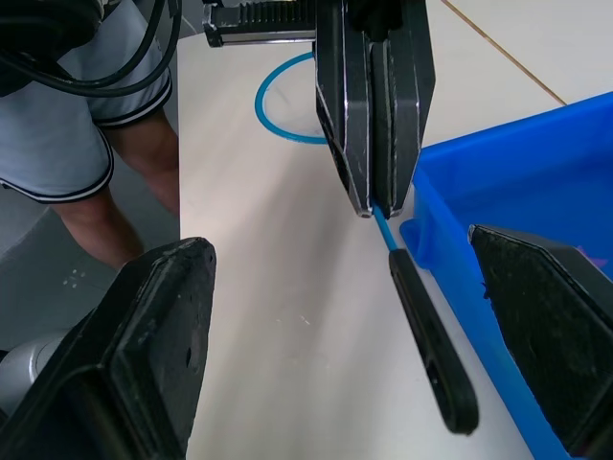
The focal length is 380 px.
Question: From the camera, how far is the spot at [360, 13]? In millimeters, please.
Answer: Relative to the camera, the spot at [360, 13] sits at a depth of 101 mm.

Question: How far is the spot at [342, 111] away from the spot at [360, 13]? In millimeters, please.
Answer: From the spot at [342, 111] to the spot at [360, 13] it is 28 mm.

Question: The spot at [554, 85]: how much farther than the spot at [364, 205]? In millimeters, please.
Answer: With the spot at [364, 205] set to zero depth, the spot at [554, 85] sits at 275 mm.

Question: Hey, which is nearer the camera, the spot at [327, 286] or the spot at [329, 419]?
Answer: Of the two, the spot at [327, 286] and the spot at [329, 419], the one nearest the camera is the spot at [329, 419].

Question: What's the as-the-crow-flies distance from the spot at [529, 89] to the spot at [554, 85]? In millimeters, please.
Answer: The 3D distance between the spot at [529, 89] and the spot at [554, 85] comes to 23 mm.

